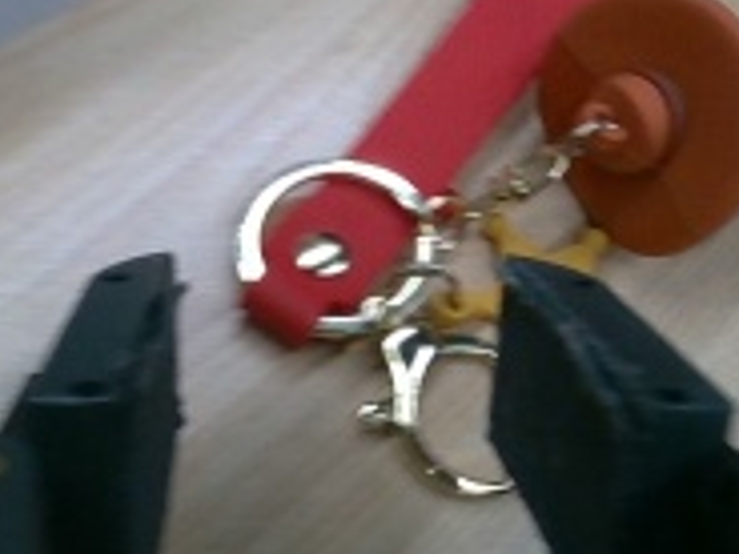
Query: Which sits further from the lens, the surface at x=491, y=78 or the surface at x=716, y=479?
Result: The surface at x=491, y=78.
Query: what depth is the round brown hat near x=664, y=122 at
Result: About 12.8 centimetres.
